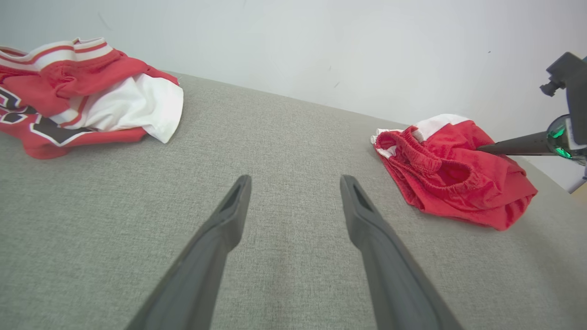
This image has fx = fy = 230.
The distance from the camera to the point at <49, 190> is 16.1 centimetres.
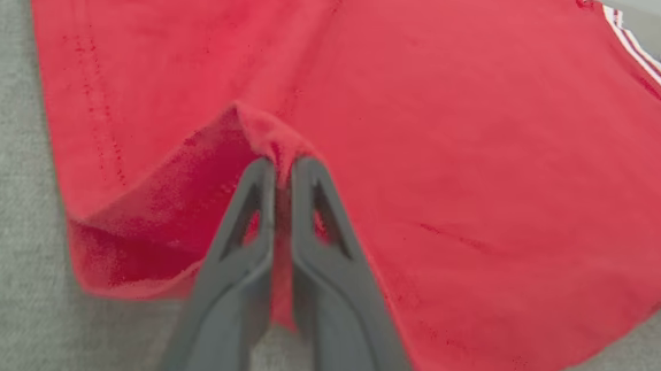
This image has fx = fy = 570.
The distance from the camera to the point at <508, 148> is 26.0 centimetres.
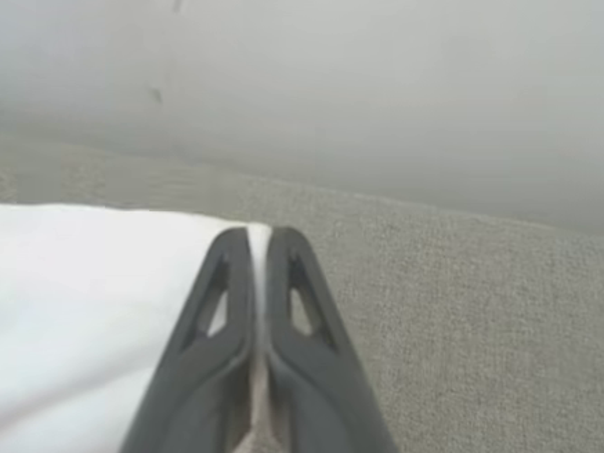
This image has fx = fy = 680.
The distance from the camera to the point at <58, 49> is 46.5 centimetres.
